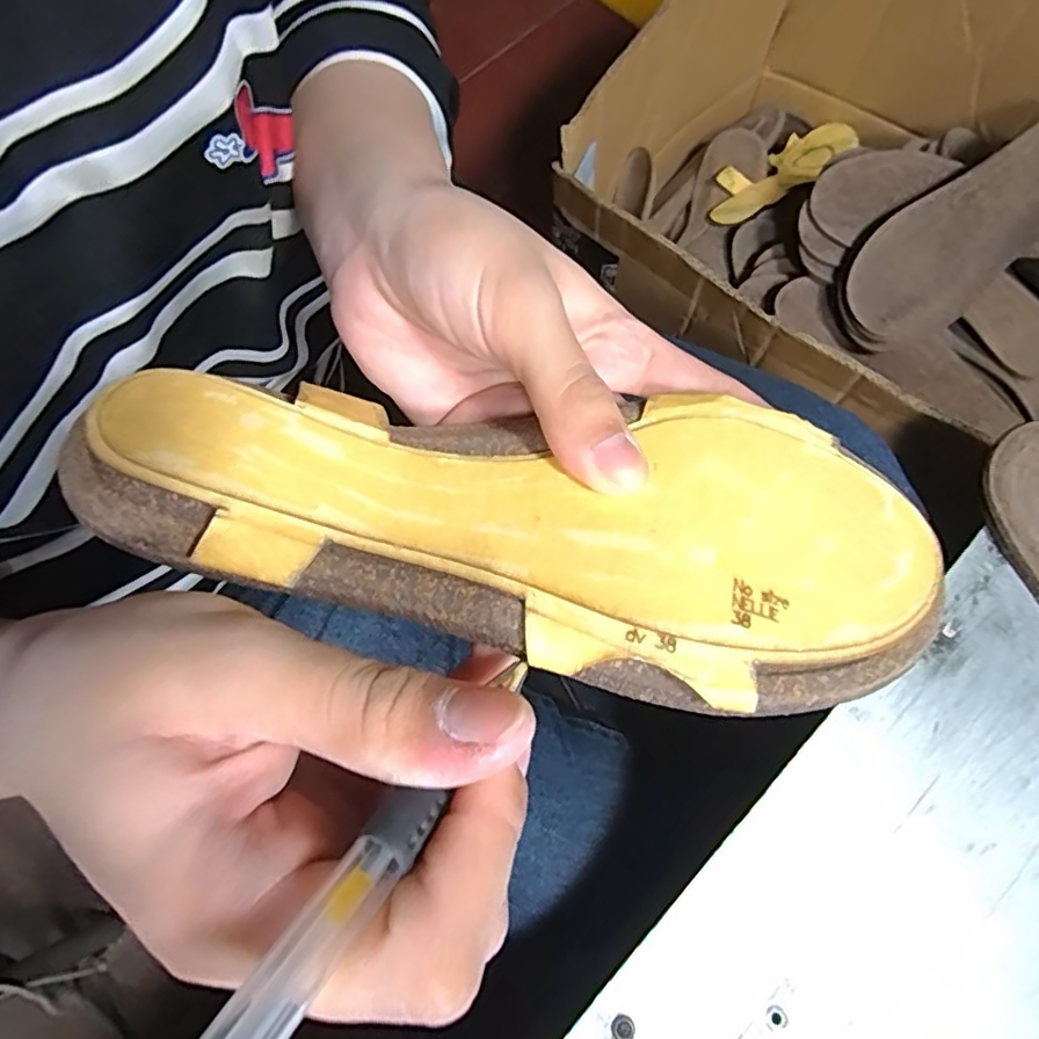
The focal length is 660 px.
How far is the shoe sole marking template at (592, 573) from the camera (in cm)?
17.0
